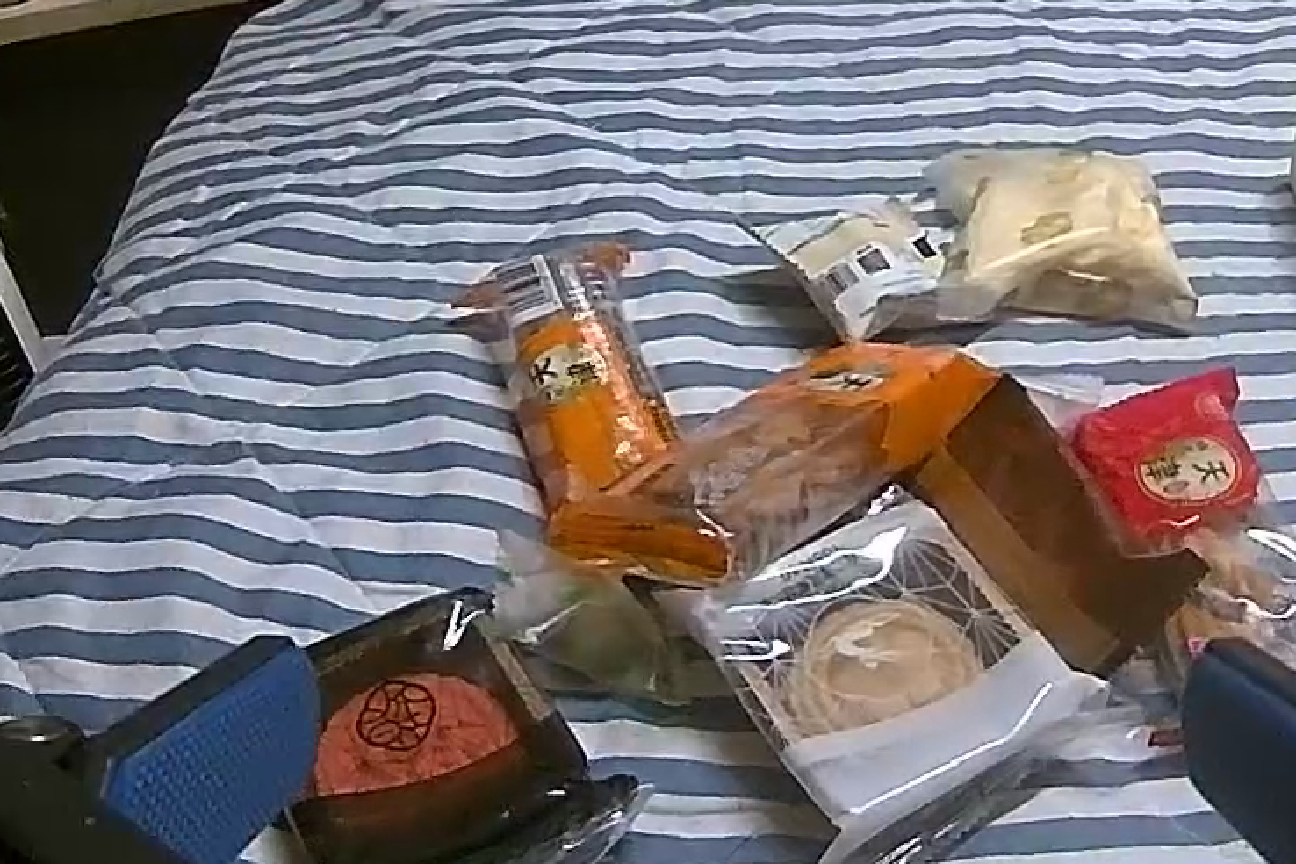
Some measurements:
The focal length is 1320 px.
Operator: Compared with the orange snack packet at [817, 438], is the red wrapper on the right or the left in the picture?
A: right
B: left
Robot: A
Operator: Is the orange snack packet too big across to fit between gripper fingers set to 70 mm?
A: No
B: Yes
Robot: A
